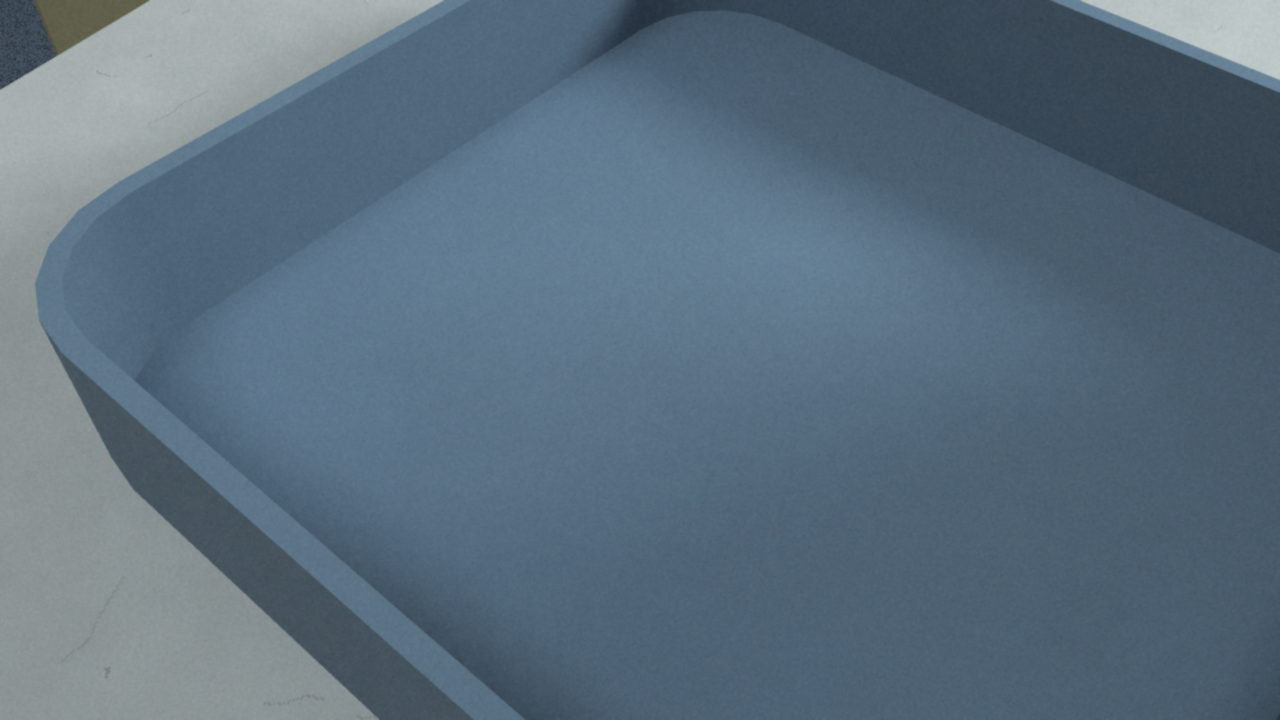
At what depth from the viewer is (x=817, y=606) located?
11.76 inches

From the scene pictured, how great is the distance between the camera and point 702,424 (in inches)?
13.25

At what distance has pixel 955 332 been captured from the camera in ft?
1.183

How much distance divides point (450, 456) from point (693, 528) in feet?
0.228

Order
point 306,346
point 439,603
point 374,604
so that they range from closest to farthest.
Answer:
point 374,604 < point 439,603 < point 306,346

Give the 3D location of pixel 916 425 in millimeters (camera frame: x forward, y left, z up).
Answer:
(337, -77, -18)

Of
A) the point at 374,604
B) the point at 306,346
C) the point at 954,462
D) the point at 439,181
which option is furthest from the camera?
the point at 439,181

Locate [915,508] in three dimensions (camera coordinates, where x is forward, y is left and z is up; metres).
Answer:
(0.318, -0.073, -0.039)

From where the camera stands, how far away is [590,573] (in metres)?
0.304

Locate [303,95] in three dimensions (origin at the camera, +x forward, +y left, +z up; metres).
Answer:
(0.351, 0.098, 0.077)

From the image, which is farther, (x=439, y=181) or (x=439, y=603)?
(x=439, y=181)

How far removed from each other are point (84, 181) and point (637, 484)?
0.226 meters

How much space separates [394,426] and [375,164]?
99mm

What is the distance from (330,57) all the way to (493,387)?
183 millimetres

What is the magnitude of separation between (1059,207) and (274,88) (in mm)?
281

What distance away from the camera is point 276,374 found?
0.348 meters

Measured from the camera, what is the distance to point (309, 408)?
0.340m

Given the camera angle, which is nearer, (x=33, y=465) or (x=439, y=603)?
(x=439, y=603)

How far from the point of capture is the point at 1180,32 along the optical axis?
473mm

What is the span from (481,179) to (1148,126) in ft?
0.717

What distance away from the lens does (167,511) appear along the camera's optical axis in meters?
0.309

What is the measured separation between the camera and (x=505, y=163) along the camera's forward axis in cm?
41.2
